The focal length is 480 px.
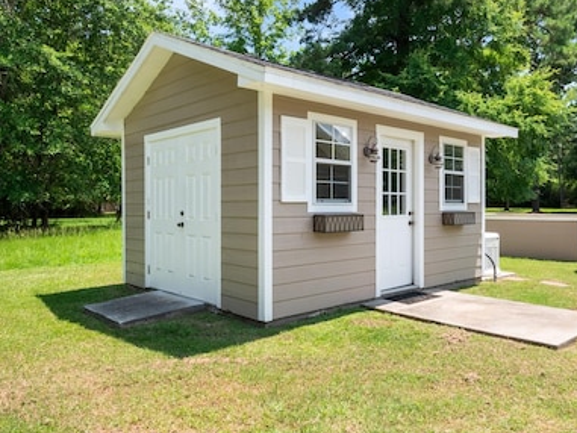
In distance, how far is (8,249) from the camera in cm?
1072

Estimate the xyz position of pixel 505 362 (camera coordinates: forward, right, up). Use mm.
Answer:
(3290, 1583, -1069)

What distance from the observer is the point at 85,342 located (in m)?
4.31

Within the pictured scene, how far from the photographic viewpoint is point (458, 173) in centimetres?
652

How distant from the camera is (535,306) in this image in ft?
15.7

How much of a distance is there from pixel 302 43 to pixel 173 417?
1512 centimetres

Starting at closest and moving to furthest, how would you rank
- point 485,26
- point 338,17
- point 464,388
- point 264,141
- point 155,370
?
1. point 464,388
2. point 155,370
3. point 264,141
4. point 485,26
5. point 338,17

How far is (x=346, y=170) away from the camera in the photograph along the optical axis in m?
5.13

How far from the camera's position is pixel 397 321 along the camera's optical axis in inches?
179

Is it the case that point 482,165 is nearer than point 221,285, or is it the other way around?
point 221,285

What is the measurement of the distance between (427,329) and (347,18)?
12837mm

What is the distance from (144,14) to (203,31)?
4431 millimetres

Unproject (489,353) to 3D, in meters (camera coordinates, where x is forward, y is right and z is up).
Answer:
(3.51, 1.56, -1.06)

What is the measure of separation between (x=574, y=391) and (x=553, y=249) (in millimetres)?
7324

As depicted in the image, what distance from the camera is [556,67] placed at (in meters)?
18.4

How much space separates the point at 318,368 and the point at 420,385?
29.2 inches

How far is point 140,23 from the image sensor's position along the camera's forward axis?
1538 cm

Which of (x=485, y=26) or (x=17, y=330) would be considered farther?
(x=485, y=26)

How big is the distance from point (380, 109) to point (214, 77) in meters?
1.80

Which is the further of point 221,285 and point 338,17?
point 338,17

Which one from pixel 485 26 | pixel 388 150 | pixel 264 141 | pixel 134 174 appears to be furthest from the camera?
pixel 485 26

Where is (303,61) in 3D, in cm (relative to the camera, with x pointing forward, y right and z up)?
(1449, 51, 469)

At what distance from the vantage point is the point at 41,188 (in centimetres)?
1428
